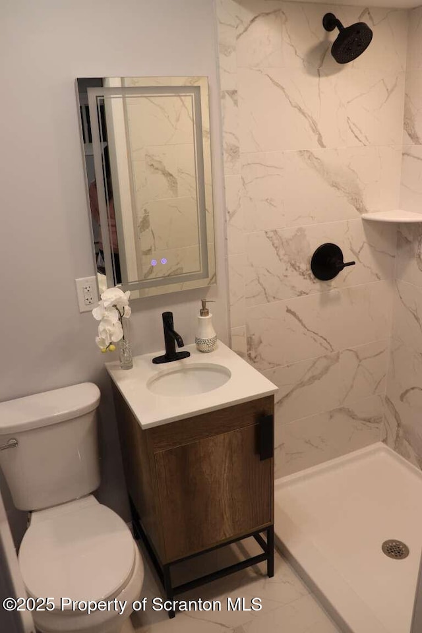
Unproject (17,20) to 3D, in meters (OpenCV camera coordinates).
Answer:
(-0.61, -0.93, 1.57)

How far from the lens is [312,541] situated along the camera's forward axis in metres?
2.14

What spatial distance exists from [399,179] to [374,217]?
253 mm

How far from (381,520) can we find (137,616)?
113 centimetres

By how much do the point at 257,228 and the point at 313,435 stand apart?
1113mm

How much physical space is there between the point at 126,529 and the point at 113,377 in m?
0.53

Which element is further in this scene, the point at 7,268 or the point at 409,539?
the point at 409,539

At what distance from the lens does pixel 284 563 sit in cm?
208

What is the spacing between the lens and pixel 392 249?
7.96 feet

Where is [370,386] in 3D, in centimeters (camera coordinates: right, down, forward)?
(83, 37, 262)

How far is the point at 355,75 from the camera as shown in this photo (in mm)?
2100

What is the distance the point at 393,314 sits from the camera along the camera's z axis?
8.27 ft

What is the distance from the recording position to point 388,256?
243 cm

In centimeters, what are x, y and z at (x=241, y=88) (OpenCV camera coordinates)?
(12, -88, 193)

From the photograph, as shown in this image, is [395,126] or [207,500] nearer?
[207,500]

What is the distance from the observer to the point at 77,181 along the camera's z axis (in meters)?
1.77

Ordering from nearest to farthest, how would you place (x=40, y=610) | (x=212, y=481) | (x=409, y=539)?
(x=40, y=610) → (x=212, y=481) → (x=409, y=539)

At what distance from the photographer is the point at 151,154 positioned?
72.1 inches

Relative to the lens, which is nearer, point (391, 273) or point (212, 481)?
point (212, 481)

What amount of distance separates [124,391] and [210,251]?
0.66 m

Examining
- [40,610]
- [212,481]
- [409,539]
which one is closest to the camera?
[40,610]

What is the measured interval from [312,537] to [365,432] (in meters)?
0.74

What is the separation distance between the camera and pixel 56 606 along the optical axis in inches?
56.3
